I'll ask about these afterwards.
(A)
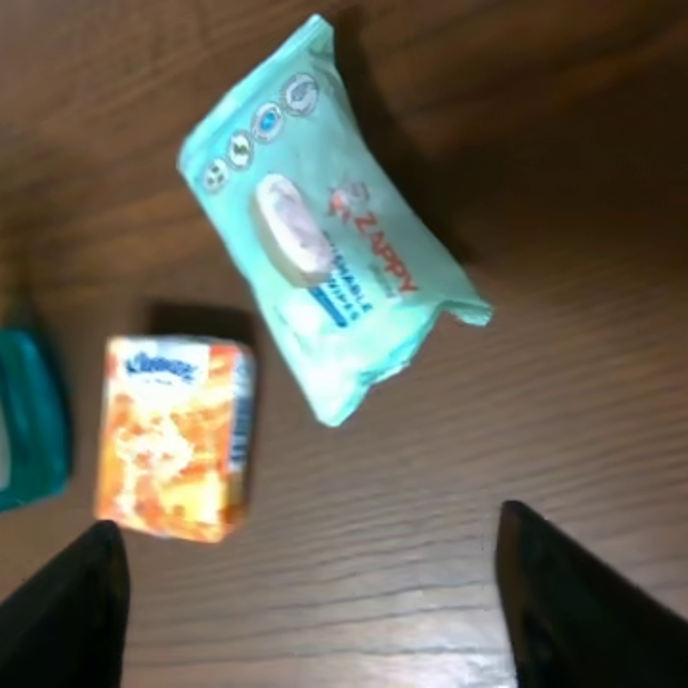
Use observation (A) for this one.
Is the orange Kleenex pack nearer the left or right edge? left
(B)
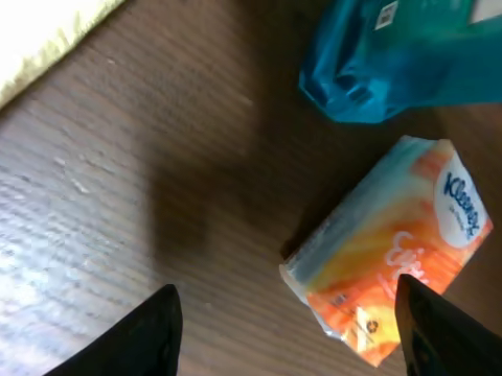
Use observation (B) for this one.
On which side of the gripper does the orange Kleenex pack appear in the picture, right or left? right
